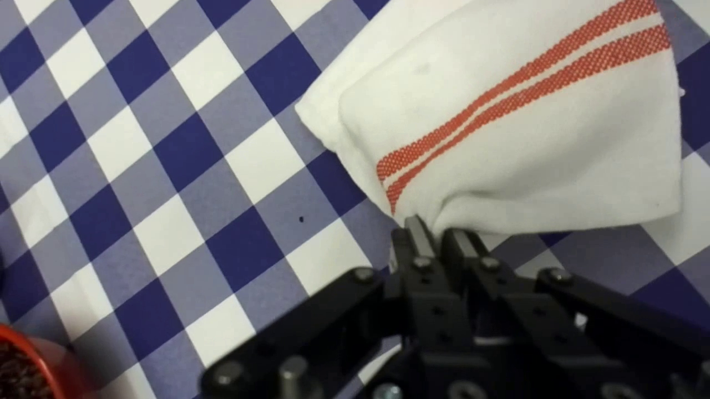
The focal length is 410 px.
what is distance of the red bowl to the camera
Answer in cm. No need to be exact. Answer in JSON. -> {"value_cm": 25}
